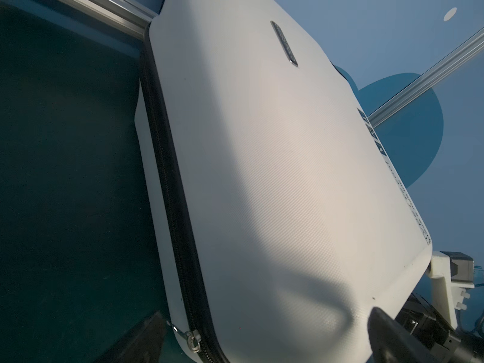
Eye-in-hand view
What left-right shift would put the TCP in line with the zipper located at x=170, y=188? left 75mm
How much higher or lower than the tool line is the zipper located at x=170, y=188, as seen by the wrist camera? up 17mm
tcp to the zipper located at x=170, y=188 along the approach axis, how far 87mm
